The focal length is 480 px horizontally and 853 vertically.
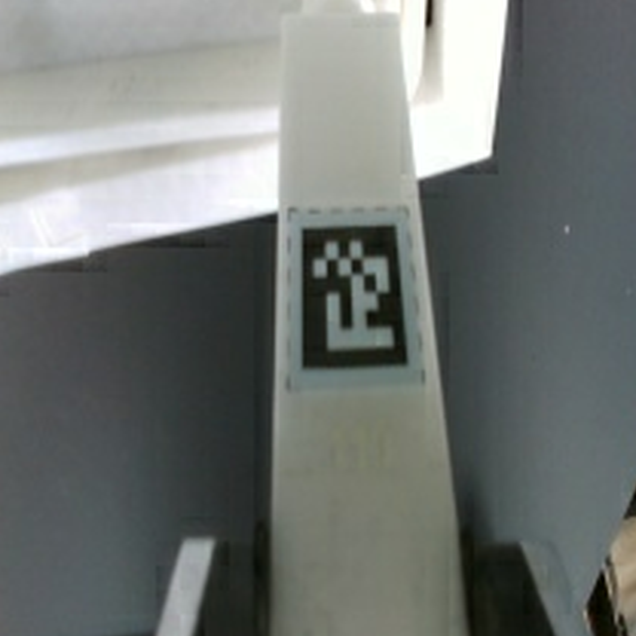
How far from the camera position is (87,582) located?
425 mm

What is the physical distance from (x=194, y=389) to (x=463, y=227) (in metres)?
0.17

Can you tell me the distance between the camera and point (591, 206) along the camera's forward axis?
0.25 m

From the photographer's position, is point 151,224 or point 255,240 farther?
point 255,240

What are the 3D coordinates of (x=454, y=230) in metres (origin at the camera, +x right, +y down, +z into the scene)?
(0.073, -0.026, 0.256)

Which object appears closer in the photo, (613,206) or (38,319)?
(613,206)

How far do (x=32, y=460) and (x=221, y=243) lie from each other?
0.18 metres

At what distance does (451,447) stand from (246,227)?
0.602 ft

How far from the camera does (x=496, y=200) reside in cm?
24.7

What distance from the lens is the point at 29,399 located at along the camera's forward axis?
0.31m

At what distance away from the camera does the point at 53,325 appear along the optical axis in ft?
0.91

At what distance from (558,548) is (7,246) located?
429mm

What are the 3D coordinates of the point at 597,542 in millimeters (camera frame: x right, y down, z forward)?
(250, 113, 426)

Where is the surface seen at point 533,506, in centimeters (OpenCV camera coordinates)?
(17.6, 8.6, 39.0)

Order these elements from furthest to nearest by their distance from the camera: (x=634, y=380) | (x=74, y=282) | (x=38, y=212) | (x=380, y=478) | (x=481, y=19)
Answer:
(x=634, y=380) > (x=74, y=282) > (x=38, y=212) > (x=481, y=19) > (x=380, y=478)

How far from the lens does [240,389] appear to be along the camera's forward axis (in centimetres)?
31.0

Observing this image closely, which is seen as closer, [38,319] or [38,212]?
[38,212]

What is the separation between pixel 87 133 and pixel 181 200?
38 mm

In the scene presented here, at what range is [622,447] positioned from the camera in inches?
14.05

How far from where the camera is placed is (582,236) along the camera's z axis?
26.1cm

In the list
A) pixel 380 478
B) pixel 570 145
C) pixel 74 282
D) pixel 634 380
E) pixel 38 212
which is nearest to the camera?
pixel 380 478

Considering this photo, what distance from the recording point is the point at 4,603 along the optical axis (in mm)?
438
